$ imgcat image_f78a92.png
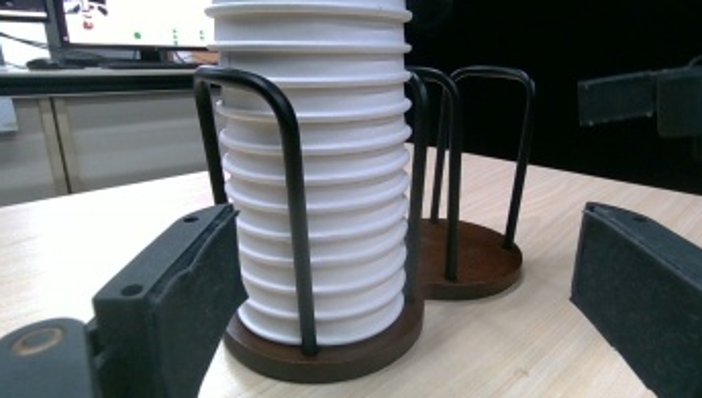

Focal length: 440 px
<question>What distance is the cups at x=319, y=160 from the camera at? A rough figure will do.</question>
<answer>17 centimetres</answer>
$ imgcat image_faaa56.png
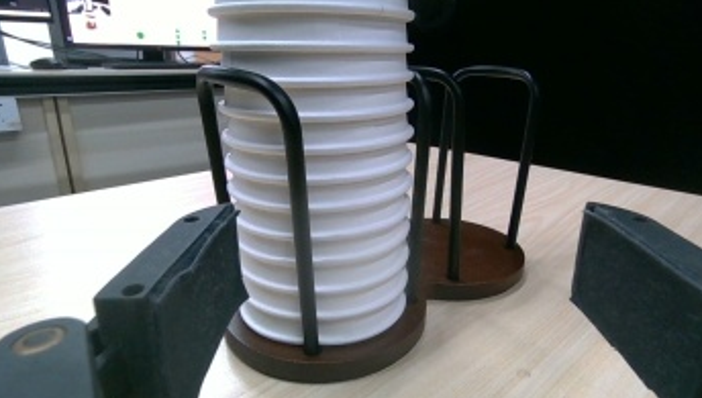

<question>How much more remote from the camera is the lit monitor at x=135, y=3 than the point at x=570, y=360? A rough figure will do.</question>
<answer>131 centimetres</answer>
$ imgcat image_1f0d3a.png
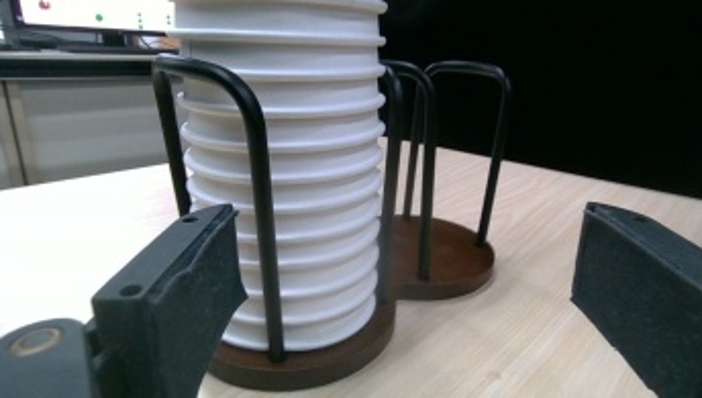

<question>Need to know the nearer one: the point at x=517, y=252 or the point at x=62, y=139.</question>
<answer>the point at x=517, y=252</answer>
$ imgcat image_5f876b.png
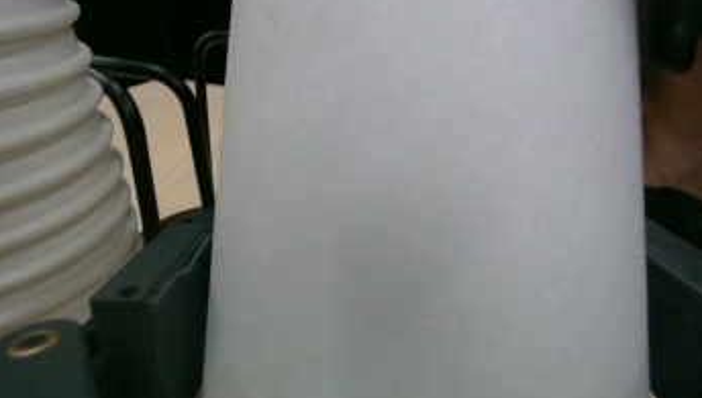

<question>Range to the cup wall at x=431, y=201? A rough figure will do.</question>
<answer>5 centimetres</answer>
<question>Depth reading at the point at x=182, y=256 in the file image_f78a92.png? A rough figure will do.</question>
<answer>7 centimetres</answer>
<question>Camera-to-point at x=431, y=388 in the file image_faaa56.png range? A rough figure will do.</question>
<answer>19 centimetres</answer>
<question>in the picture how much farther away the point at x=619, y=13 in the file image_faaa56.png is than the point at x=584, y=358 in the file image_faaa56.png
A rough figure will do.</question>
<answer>56 centimetres</answer>
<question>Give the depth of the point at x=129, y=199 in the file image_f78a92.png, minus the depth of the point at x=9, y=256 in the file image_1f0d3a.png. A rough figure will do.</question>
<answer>15 centimetres</answer>
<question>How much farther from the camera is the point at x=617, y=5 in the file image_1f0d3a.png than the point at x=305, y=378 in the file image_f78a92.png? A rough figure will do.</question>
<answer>43 centimetres</answer>
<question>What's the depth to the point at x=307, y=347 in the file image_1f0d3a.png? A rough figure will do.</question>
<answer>19 centimetres</answer>
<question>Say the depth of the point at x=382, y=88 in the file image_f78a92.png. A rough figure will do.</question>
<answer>18 centimetres</answer>
